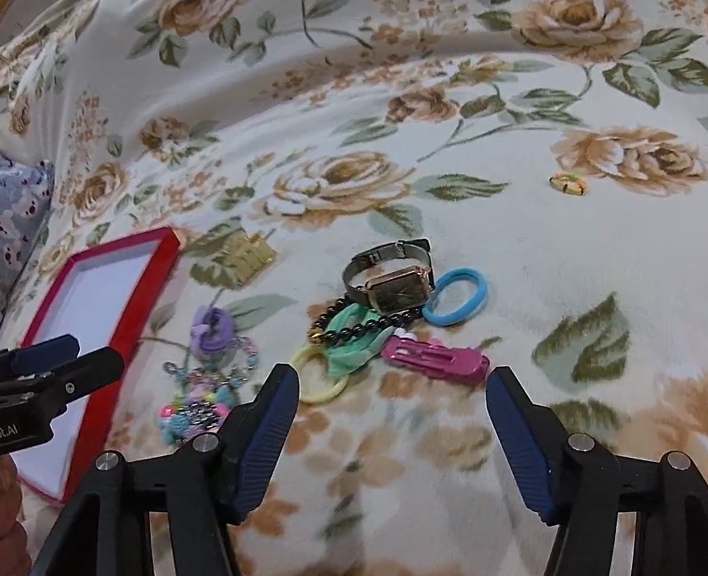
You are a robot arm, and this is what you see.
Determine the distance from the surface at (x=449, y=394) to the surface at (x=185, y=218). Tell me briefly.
Estimated: 37.4 centimeters.
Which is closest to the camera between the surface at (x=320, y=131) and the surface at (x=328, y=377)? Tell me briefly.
The surface at (x=328, y=377).
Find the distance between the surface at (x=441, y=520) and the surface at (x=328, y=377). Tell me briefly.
Approximately 10.2 centimeters.
